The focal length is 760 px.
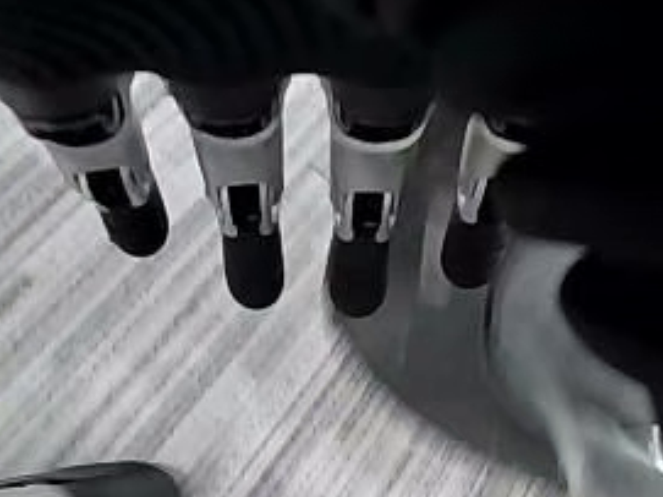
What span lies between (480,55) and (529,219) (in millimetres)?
18

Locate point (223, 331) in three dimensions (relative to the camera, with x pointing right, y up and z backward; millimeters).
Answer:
(-90, -70, -642)

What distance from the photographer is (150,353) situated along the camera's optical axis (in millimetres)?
609

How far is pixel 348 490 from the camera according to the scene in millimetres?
632

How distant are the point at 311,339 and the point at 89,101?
0.579m

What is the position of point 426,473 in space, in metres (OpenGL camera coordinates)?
(0.088, -0.202, -0.666)

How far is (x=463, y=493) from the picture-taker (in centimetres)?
67.1

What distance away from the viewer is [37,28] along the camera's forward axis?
0.090m

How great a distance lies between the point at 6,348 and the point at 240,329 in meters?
0.186

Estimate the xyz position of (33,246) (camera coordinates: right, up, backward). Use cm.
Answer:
(-23.4, 0.0, -61.4)

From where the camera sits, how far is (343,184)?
150 millimetres

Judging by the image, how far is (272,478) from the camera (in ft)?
1.999

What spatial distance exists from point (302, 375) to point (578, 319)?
0.591 m

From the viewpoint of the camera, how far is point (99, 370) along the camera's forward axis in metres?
0.589

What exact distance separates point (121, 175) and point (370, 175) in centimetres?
4.5

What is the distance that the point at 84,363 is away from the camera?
1.927 ft

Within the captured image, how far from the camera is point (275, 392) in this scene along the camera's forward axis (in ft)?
2.108
